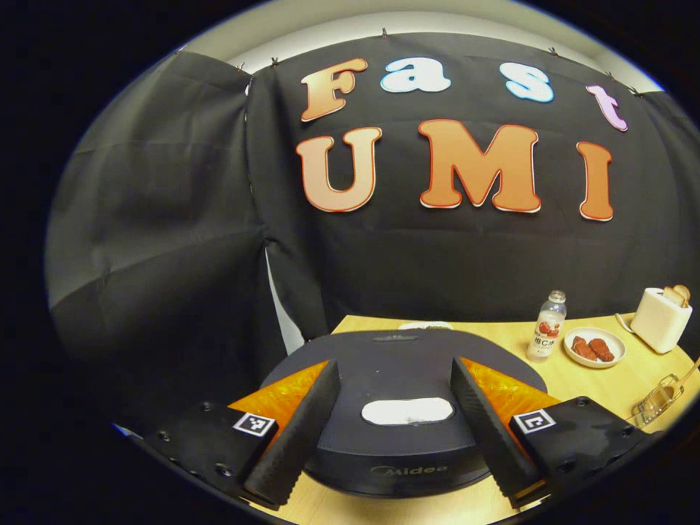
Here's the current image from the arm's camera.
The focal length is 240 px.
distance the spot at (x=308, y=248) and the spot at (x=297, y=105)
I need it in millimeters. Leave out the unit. 665
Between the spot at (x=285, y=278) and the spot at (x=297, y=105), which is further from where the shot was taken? spot at (x=285, y=278)
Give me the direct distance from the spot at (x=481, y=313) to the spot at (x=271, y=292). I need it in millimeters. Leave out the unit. 832
